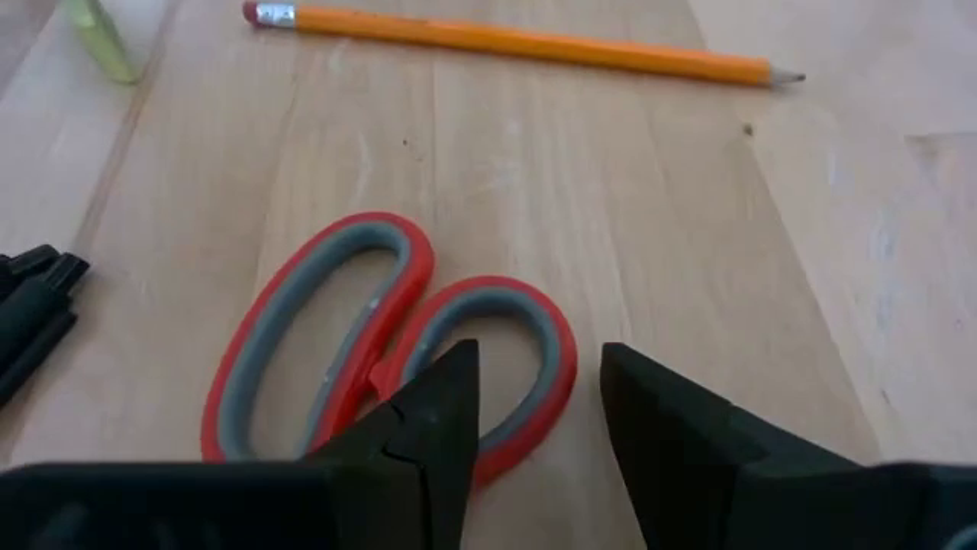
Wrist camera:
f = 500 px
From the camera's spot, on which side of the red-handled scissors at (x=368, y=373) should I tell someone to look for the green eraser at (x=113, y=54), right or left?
left

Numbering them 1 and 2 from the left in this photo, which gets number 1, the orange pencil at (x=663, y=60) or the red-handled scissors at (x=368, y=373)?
the red-handled scissors

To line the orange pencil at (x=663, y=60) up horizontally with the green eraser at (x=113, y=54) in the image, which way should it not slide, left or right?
right

